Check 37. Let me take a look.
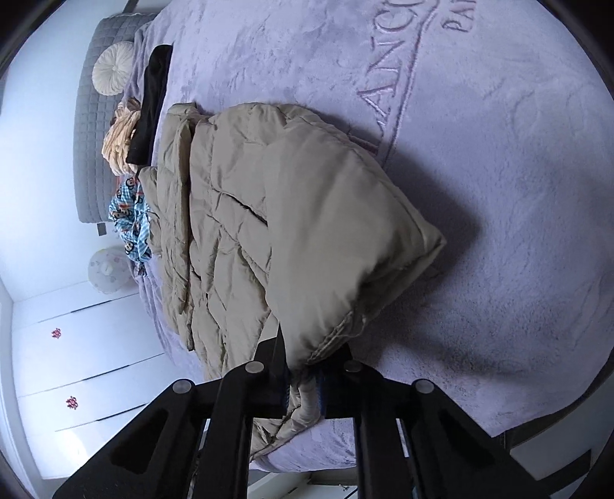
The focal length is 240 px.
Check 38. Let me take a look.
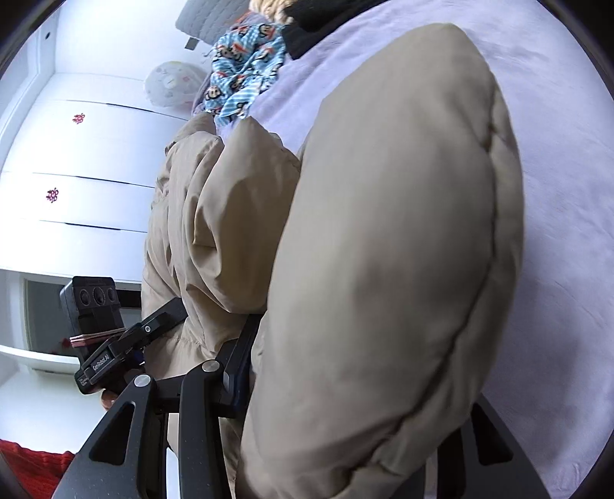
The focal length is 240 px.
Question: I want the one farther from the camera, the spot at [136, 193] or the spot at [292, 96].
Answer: The more distant is the spot at [136, 193].

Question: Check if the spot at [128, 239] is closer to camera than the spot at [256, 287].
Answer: No

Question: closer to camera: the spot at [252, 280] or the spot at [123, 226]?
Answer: Going with the spot at [252, 280].

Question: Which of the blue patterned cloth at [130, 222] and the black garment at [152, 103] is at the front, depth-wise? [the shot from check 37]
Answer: The black garment, I think.

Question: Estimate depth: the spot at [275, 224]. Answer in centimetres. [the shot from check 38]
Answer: 9.4 centimetres.

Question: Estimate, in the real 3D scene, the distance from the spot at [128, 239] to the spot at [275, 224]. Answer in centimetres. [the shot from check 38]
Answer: About 188.5 centimetres.

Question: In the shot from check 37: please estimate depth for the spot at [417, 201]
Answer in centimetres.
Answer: I'd say 9.2 centimetres.

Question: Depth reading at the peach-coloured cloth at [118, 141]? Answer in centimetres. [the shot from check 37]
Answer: It's about 77.3 centimetres away.

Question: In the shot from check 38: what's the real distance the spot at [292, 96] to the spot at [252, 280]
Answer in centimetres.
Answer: It's about 45.9 centimetres.

